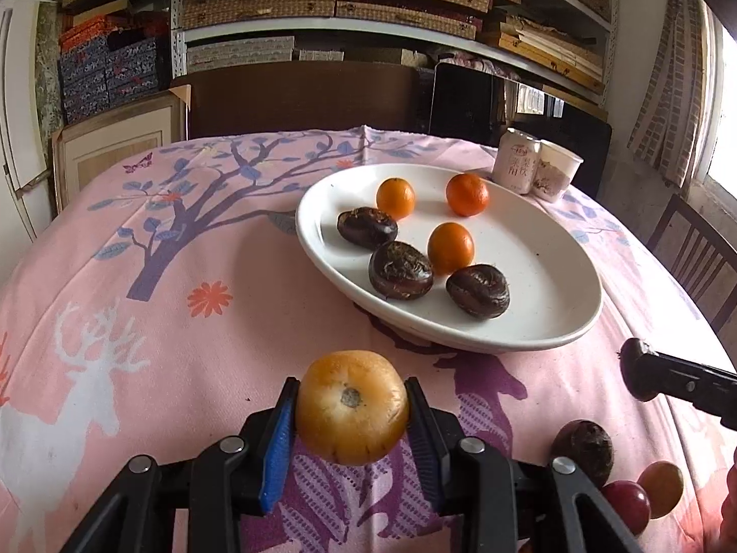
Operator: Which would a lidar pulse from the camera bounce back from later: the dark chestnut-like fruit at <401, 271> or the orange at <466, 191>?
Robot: the orange
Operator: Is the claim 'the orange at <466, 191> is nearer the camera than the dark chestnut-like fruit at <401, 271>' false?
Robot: yes
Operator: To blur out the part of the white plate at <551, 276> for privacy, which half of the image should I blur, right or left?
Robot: right
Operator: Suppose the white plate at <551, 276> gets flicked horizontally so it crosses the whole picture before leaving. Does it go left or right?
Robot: left
